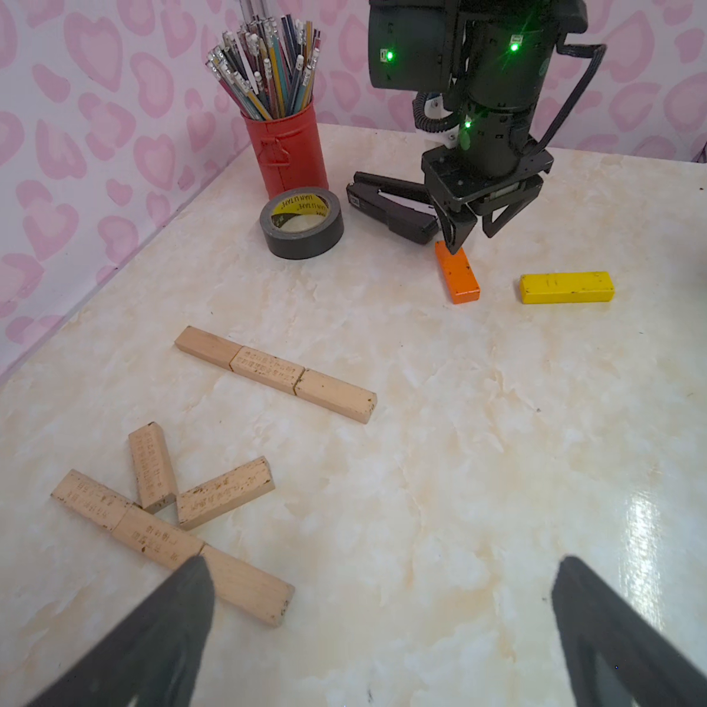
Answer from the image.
Is the yellow block positioned to the left or right of the gripper in this frame?

right

how far do the fingers have to go forward to get to the yellow block
Give it in centimetres. Roughly is fine.

33

